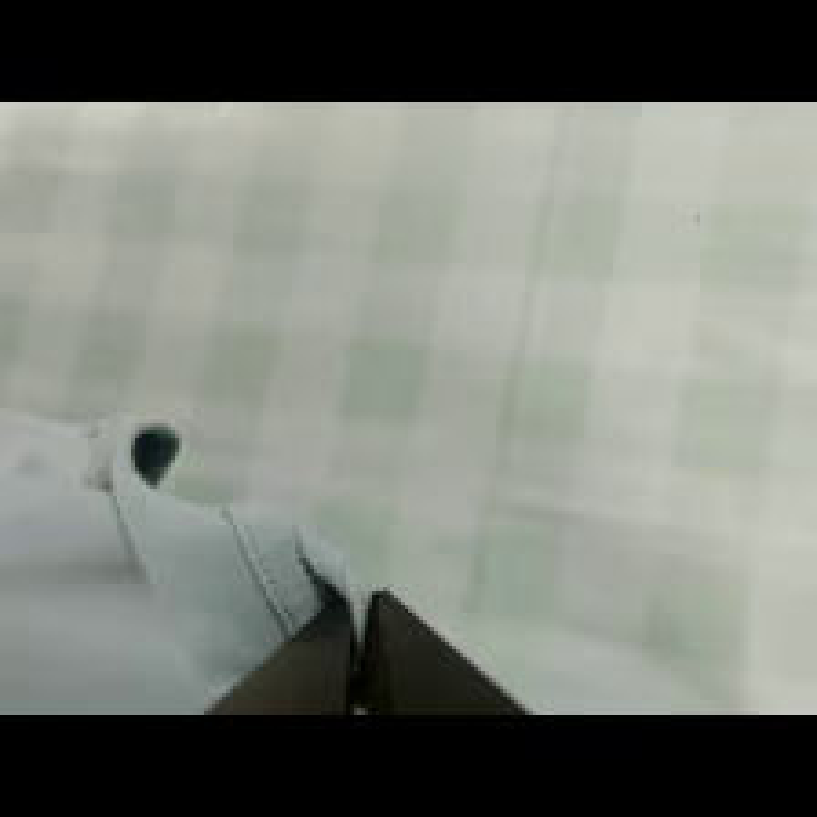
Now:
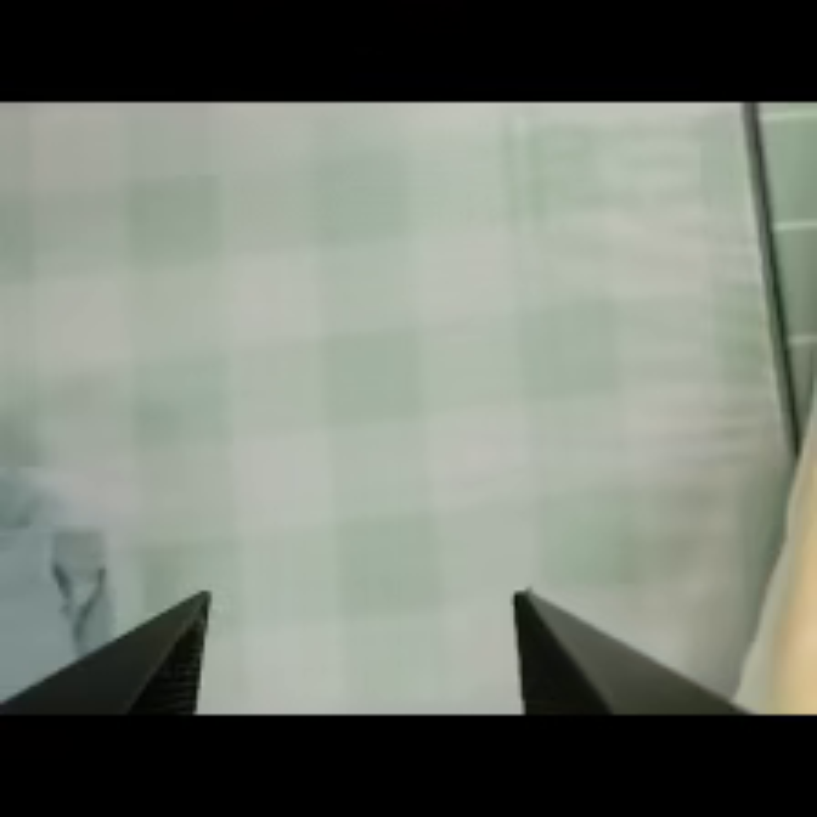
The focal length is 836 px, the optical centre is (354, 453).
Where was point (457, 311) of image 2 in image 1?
out of view
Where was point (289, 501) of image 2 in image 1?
out of view
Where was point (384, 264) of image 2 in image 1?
out of view
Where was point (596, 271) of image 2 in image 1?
out of view
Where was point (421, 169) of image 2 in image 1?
out of view
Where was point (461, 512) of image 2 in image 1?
out of view
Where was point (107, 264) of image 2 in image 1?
out of view
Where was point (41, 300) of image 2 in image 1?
[765, 304]
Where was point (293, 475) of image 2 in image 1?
out of view
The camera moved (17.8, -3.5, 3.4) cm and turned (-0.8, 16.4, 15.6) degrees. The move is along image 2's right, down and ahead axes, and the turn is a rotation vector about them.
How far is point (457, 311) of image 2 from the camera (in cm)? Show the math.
Same point in image 1: out of view, so can't triangulate
Depth: about 35.0 cm
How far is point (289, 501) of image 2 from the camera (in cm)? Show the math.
Same point in image 1: out of view, so can't triangulate
Depth: about 34.5 cm
